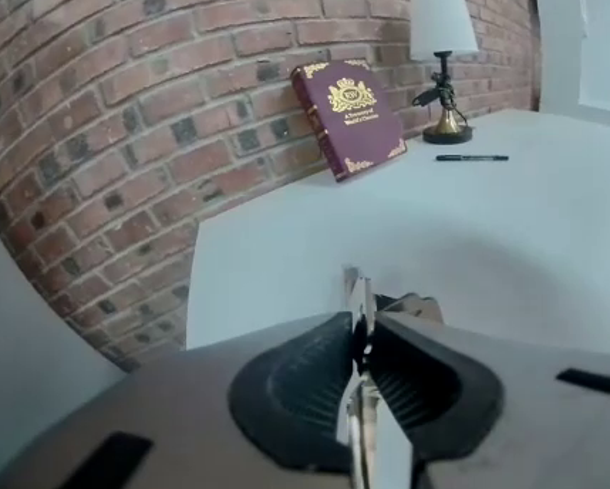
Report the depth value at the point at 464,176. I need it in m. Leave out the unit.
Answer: 0.264
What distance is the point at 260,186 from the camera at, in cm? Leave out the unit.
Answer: 43.2
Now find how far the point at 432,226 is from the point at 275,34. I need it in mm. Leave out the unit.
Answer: 425
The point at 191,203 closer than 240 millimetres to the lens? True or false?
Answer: false
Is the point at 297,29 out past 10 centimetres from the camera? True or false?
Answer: true
